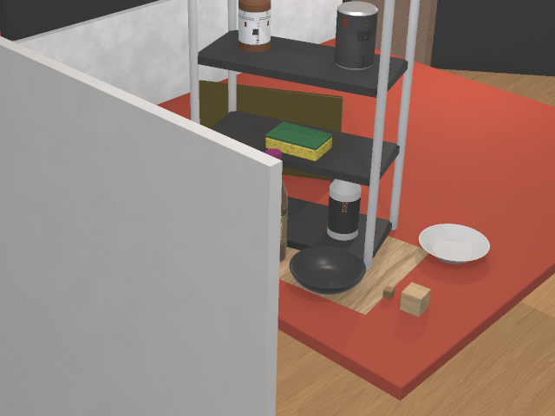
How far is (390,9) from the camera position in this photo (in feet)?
5.090

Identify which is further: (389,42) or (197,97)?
(197,97)

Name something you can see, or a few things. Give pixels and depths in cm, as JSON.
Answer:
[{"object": "bowl", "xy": [327, 269], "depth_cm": 180.5}, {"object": "plate", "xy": [453, 243], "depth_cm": 190.1}]

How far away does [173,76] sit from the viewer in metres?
2.485

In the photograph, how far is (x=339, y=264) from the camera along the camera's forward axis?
180.6 cm

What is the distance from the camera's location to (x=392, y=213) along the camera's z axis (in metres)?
1.929

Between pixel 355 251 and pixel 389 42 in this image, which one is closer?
pixel 389 42

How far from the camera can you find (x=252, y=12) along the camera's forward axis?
68.64 inches

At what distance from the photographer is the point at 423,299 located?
5.507 feet

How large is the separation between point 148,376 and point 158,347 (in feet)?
0.242

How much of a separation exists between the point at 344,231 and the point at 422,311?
25.8 centimetres

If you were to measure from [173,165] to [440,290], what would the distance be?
0.782 m

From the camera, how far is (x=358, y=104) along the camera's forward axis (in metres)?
2.508

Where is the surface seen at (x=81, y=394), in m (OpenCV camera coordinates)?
(-0.330, 0.316, 1.566)

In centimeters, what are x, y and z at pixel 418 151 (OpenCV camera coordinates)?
(34.5, -13.9, 227.1)

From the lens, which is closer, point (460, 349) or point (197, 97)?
point (460, 349)

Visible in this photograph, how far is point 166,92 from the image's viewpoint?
2.489 metres

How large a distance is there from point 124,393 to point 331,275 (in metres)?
0.507
